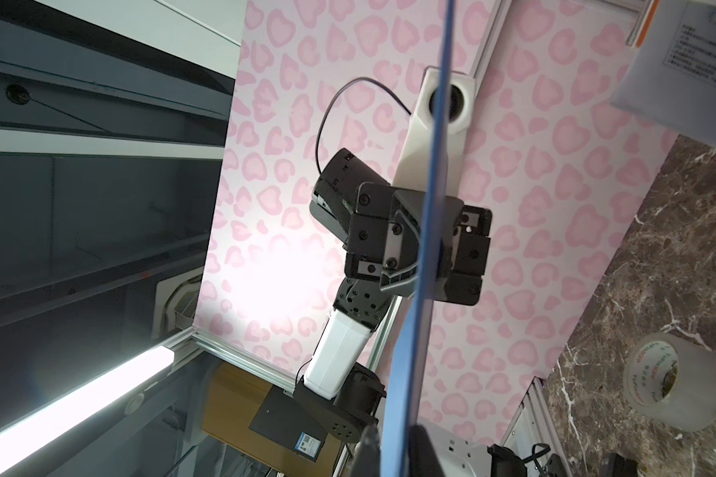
side shift to align with the tape roll:
right 31.9 cm
side shift to align with the paper at pixel column 689, row 85:
right 21.1 cm
remaining end effector advance to the paper at pixel column 689, row 85:
20.1 cm
TCP to the tape roll along tool axis:
20.7 cm
